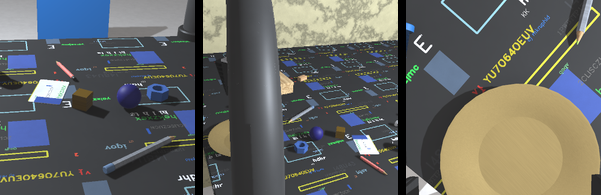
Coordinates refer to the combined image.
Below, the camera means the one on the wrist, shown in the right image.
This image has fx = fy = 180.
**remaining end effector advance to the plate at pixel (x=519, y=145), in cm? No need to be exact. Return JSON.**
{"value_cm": 11}

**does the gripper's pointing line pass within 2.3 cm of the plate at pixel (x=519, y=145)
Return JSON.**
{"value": true}

